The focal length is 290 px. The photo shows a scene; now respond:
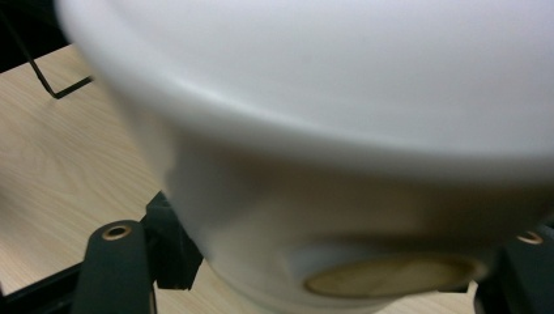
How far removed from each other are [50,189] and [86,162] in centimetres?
4.6

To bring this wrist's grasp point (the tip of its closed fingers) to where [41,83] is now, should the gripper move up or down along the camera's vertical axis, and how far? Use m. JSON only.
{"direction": "up", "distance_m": 0.119}

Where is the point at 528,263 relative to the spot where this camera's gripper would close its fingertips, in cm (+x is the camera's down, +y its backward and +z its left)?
(1.5, 5.5, -4.2)

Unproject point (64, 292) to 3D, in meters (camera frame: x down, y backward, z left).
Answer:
(0.030, -0.062, 0.047)

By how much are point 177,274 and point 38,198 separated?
33.2 centimetres

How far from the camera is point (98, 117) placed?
0.392 meters

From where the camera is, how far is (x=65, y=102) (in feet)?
1.325

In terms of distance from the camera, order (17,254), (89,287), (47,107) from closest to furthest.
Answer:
(89,287) → (17,254) → (47,107)

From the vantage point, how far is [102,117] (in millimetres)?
393

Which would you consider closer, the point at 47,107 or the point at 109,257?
the point at 109,257

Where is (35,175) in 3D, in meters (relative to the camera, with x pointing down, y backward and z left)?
(0.022, -0.327, 0.279)

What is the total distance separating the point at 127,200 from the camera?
313 mm

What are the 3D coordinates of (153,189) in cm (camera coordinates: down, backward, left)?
(3.7, -32.3, 14.0)

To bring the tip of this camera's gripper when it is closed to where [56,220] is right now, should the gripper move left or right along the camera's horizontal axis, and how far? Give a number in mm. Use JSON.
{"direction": "left", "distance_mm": 239}

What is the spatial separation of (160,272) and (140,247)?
0.017 metres

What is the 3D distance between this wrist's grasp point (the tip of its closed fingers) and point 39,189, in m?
0.344

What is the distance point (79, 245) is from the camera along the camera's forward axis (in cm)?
27.9

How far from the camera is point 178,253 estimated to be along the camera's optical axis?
74 millimetres

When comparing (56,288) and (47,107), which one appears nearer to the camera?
(56,288)

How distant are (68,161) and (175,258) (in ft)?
1.156

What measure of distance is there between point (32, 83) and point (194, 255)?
0.513 meters

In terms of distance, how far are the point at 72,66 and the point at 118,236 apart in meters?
0.521

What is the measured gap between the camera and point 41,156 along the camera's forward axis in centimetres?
34.5

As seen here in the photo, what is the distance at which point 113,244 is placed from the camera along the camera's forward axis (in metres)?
0.062

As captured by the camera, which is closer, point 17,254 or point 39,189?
point 17,254

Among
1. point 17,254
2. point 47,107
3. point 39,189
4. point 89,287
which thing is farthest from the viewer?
point 47,107

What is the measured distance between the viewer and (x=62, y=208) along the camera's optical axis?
0.303 m
